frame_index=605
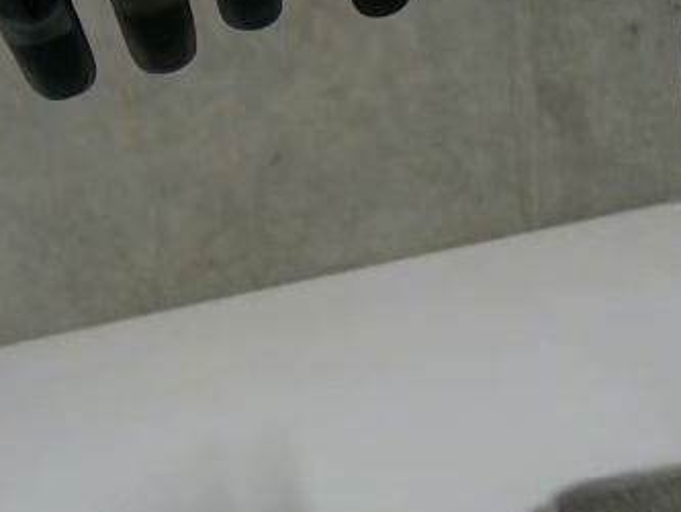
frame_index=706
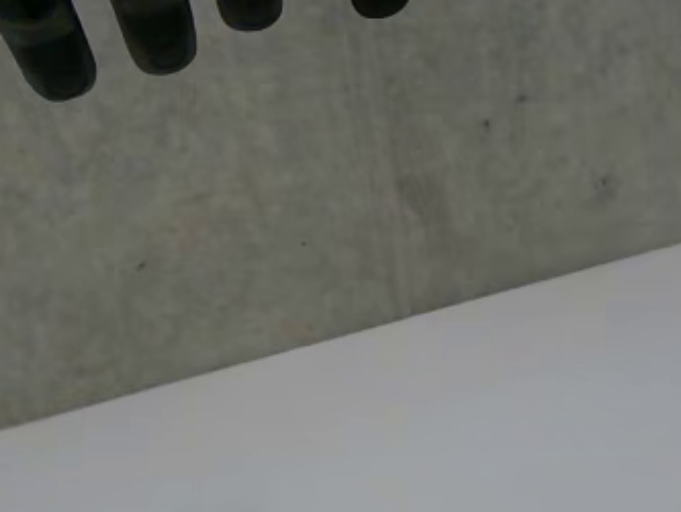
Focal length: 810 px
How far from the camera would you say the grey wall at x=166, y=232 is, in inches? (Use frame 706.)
25.4 inches
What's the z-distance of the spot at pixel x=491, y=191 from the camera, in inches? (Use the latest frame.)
28.0 inches
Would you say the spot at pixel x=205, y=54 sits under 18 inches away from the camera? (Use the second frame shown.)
nope
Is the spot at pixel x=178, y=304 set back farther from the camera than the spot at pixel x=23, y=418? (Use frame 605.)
yep
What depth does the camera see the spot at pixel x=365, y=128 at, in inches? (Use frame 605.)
25.1 inches
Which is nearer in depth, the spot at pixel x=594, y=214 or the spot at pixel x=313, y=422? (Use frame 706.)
the spot at pixel x=313, y=422
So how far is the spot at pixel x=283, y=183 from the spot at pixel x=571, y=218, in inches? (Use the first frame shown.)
9.8 inches
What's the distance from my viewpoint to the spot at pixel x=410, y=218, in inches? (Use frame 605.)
26.1 inches
